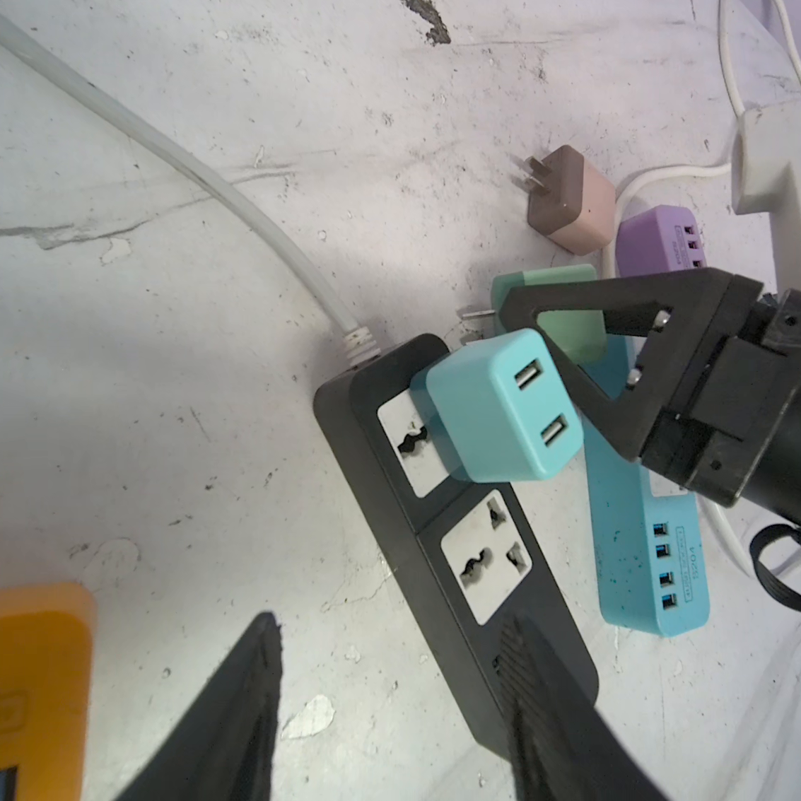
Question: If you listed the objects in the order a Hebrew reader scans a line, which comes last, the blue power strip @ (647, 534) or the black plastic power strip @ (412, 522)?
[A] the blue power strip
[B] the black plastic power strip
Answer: B

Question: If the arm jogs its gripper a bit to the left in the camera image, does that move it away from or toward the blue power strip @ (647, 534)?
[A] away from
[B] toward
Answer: A

